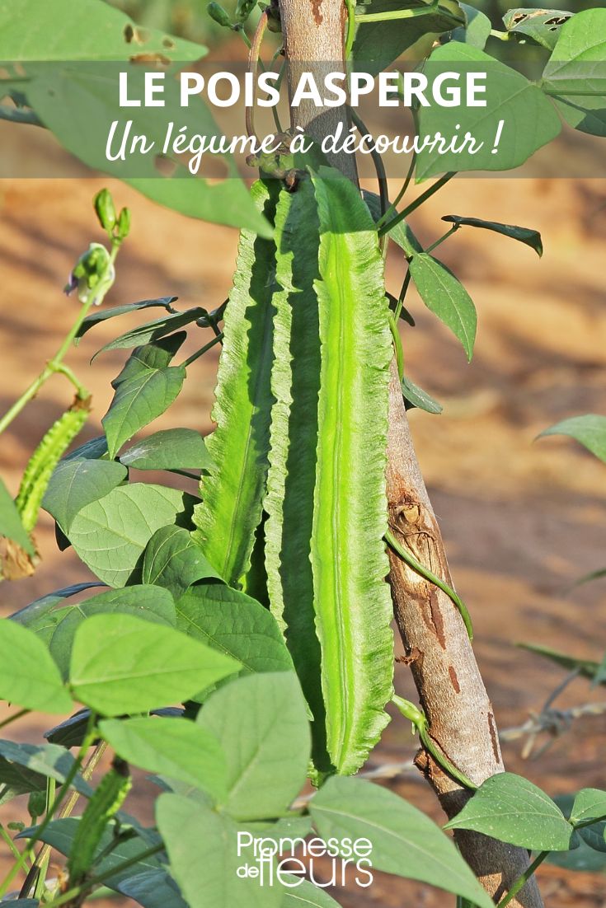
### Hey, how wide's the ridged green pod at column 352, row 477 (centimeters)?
Something like 2.3cm.

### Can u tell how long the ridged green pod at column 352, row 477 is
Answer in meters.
It's about 0.199m long.

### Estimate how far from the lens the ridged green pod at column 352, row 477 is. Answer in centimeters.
About 50.4cm from the camera.

